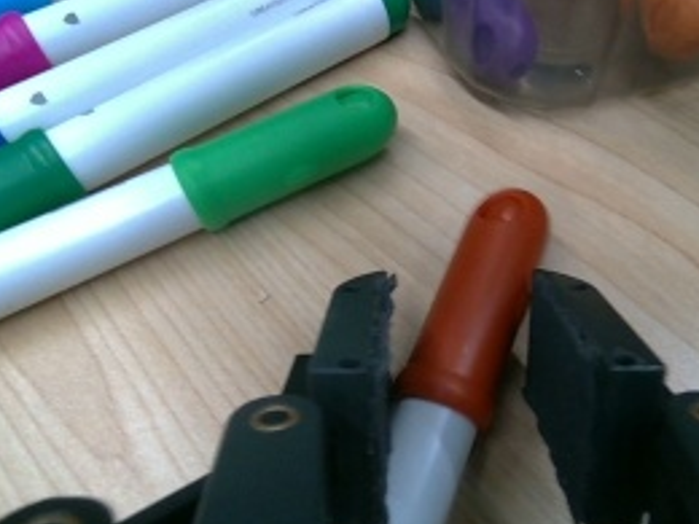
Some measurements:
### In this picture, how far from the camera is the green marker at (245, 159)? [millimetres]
120 millimetres

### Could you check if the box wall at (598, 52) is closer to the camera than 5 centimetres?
no

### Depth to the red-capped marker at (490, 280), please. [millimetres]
90 millimetres

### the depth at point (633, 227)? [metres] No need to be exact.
0.12 metres

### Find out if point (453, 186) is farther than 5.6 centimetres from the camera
yes

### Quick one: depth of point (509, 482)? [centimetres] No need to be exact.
10 centimetres

